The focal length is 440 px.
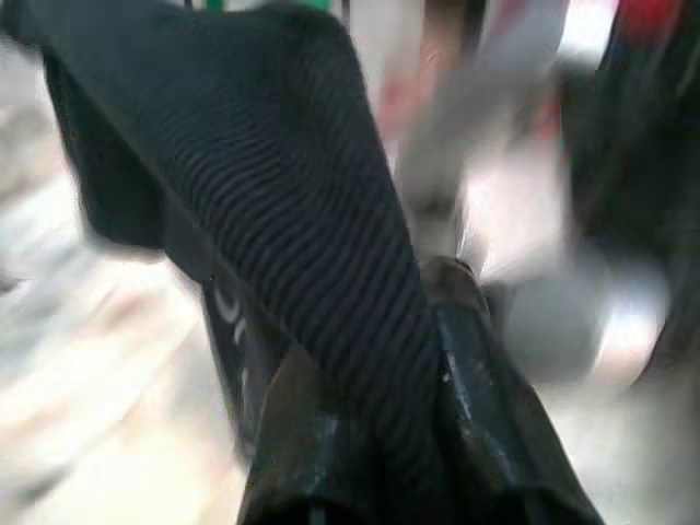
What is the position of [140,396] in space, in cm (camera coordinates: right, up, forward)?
(-43.0, -27.0, 89.3)

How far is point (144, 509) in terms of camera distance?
846 millimetres

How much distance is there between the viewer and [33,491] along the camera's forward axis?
0.86m

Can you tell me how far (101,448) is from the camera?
2.869 feet

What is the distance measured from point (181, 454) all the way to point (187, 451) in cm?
1.4

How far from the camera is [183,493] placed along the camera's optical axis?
33.41 inches

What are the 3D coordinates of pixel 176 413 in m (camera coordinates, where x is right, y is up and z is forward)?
(-0.351, -0.301, 0.882)

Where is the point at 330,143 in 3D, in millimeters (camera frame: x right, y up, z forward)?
(-3, 18, 66)

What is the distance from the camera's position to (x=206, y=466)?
2.812 feet

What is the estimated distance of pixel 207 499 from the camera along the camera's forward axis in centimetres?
84.5

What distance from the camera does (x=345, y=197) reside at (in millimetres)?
62

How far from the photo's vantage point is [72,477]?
86.5 centimetres

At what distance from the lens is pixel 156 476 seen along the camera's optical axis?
0.86m
